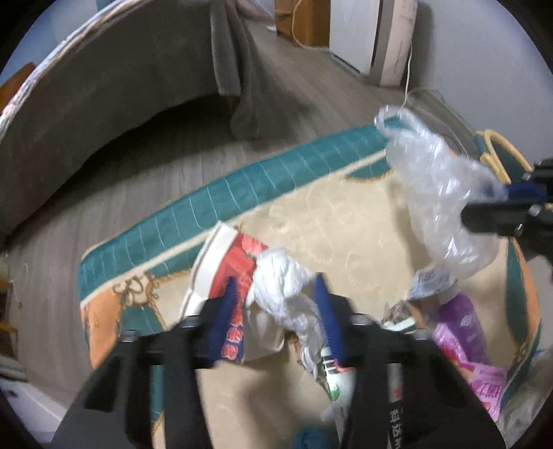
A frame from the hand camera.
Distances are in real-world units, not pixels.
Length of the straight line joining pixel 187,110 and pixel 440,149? 83.4 cm
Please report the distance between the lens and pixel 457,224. 8.6 cm
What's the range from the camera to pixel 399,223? 17.3 cm
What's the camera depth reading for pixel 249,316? 11.8 cm
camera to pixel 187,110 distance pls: 67.6 cm
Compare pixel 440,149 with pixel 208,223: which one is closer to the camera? pixel 440,149
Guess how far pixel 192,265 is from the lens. 16.2 cm
